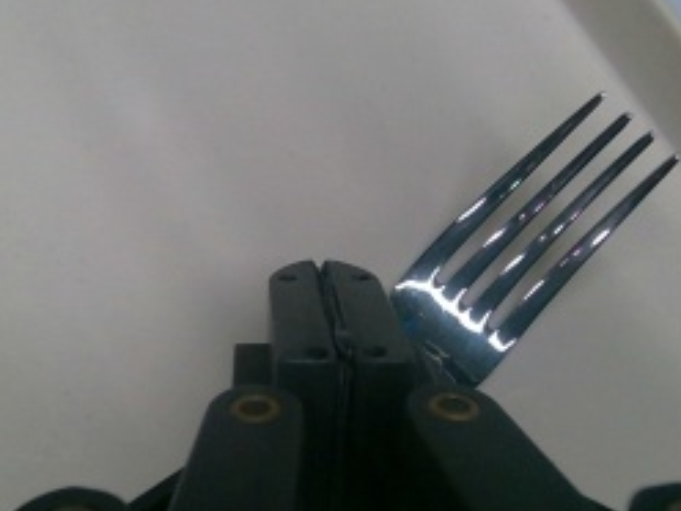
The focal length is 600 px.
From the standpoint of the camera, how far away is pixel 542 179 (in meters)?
0.129

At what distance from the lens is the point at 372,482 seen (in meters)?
0.077

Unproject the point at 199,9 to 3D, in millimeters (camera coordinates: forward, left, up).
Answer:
(125, 30, 52)

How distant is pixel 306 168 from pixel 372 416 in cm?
6.0

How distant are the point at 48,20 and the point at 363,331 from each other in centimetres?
9.5

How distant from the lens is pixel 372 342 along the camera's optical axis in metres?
0.079

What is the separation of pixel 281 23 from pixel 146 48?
0.029m

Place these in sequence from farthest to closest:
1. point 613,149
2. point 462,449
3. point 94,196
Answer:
1. point 613,149
2. point 94,196
3. point 462,449

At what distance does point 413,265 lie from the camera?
0.395 ft

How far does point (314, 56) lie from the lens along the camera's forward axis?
12.7 cm

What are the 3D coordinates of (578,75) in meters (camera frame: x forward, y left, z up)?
(0.135, -0.050, 0.038)

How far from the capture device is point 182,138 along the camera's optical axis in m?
0.118

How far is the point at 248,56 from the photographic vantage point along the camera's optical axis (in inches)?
4.91

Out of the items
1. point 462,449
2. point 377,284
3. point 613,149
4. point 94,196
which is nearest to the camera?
point 462,449

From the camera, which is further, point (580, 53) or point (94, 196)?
point (580, 53)

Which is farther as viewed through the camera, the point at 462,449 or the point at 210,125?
the point at 210,125

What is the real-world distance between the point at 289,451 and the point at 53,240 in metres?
0.073

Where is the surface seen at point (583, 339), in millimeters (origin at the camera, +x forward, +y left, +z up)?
(122, -47, -16)

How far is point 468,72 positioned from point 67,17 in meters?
0.085

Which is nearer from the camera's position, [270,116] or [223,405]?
[223,405]

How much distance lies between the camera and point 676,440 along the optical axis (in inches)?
4.75

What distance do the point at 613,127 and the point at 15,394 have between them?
12.9 cm

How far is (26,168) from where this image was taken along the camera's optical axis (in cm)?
11.2
